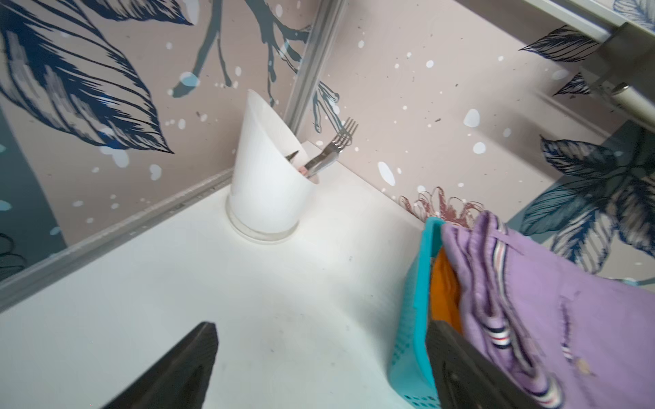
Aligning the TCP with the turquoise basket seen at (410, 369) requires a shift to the right.
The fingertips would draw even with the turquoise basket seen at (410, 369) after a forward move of 7 cm.
